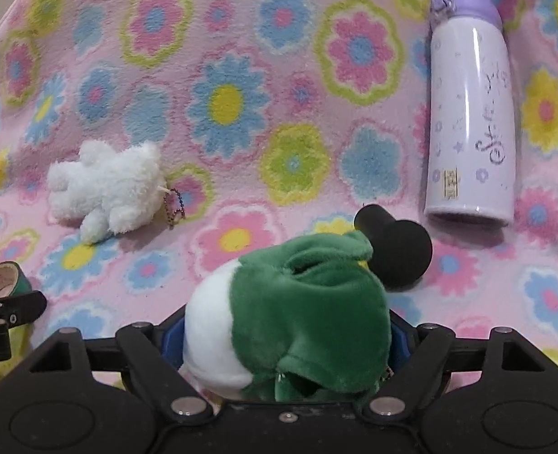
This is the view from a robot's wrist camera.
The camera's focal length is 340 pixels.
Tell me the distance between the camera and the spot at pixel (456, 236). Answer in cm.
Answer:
Close to 20.1 cm.
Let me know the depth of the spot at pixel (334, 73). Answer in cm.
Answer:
That's 22.2 cm.
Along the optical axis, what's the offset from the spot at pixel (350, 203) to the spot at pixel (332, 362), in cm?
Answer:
-14.5 cm, approximately.
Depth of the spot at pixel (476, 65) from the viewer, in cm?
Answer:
18.0 cm from the camera.
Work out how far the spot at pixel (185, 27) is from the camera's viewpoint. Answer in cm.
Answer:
Its depth is about 22.4 cm.
